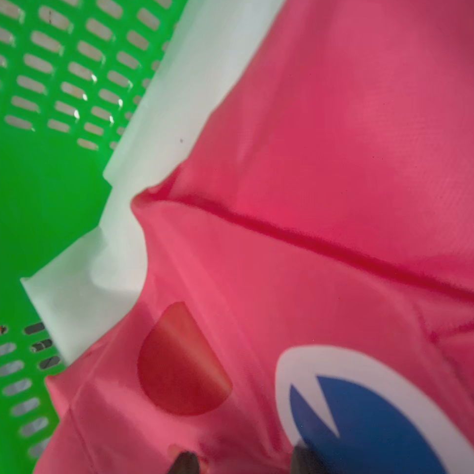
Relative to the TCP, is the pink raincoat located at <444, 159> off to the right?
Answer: yep
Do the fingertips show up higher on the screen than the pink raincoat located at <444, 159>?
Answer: nope
